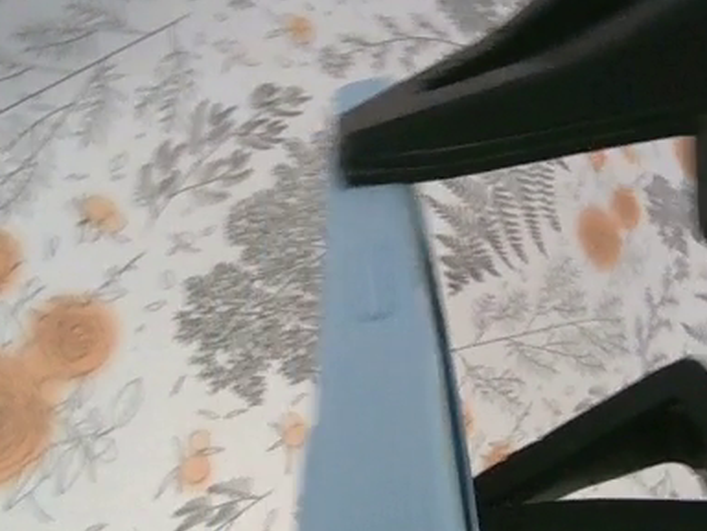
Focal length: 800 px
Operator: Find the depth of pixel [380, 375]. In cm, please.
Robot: It's 8.4 cm away.
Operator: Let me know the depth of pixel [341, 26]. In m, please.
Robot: Somewhere near 0.415 m.
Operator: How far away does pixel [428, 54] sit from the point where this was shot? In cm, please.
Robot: That's 44.6 cm.
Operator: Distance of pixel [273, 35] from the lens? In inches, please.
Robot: The camera is 15.3 in from pixel [273, 35].
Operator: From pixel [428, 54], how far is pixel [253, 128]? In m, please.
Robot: Just about 0.128 m.
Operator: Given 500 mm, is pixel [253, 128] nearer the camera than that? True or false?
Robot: True.
